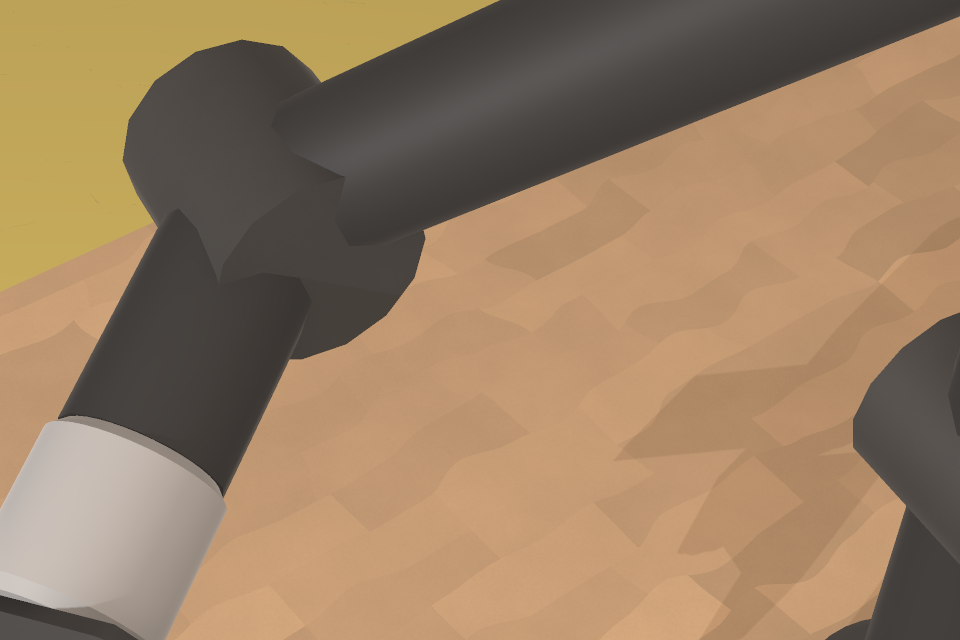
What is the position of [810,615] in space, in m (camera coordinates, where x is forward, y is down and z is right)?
(0.580, 0.094, 0.105)

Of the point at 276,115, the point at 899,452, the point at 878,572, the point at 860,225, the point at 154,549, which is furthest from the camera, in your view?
the point at 860,225

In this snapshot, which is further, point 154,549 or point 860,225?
point 860,225

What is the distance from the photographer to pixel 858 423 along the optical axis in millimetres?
448

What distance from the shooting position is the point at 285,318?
407 millimetres

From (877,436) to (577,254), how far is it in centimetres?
26.8

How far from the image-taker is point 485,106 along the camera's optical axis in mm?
378

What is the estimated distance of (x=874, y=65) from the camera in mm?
796

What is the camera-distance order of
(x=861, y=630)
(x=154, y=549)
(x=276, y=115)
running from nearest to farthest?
1. (x=154, y=549)
2. (x=276, y=115)
3. (x=861, y=630)

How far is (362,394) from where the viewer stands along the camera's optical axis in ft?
2.105

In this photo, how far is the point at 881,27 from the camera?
0.348m

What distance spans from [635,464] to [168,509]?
0.884ft

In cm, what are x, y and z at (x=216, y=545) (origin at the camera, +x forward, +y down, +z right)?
(59.1, 7.3, -8.6)

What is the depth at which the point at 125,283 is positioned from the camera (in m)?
0.678

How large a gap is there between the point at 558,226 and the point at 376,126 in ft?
1.064

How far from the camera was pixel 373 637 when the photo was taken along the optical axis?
0.567 metres

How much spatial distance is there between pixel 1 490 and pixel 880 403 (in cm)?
30.6

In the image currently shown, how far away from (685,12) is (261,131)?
0.341ft

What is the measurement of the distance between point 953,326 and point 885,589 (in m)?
0.082

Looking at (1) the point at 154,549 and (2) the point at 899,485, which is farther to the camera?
(2) the point at 899,485

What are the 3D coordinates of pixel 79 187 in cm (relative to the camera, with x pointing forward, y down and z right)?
(187.4, -13.7, -41.3)

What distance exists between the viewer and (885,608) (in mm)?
479
